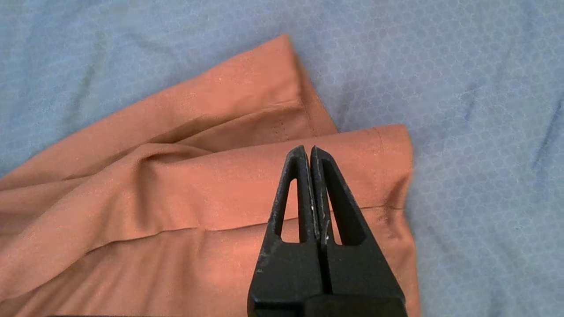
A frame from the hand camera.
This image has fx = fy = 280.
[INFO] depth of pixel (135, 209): 0.182 m
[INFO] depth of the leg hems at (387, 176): 0.176 m
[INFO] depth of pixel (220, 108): 0.189 m
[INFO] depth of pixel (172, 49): 0.193 m
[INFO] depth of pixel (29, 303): 0.193 m
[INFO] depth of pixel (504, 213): 0.195 m
